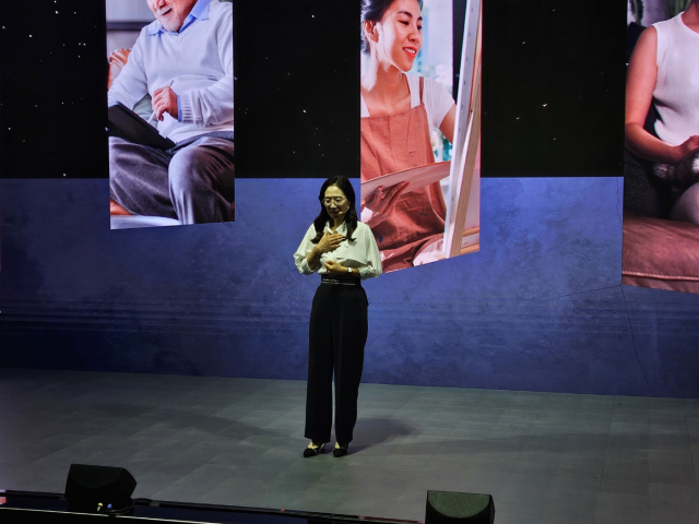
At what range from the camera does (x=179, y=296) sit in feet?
22.8

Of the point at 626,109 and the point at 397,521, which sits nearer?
the point at 397,521

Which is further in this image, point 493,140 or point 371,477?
point 493,140

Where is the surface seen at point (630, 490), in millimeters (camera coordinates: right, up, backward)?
(1336, -1087, -4109)

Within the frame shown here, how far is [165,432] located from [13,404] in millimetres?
1411

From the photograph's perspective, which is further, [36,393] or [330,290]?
[36,393]

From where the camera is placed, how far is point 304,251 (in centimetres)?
483

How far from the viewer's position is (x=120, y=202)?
6.83m

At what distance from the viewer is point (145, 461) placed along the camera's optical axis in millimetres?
4637

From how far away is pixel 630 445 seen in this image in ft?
16.2

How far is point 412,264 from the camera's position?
6488 millimetres

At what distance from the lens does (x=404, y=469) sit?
4.47 m

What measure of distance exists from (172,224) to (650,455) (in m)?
3.89

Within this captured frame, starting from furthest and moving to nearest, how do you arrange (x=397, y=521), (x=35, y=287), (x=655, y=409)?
(x=35, y=287), (x=655, y=409), (x=397, y=521)

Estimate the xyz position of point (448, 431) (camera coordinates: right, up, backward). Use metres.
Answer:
(0.60, -1.03, -5.25)

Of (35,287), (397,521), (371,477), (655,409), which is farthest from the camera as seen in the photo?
(35,287)

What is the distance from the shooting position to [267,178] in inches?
264

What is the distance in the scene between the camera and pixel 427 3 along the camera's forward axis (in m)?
6.30

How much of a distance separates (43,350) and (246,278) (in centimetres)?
188

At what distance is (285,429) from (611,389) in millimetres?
2457

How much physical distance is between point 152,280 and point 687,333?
4090 mm

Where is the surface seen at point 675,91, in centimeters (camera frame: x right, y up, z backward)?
(223, 117, -593)

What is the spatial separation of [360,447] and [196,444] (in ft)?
3.11
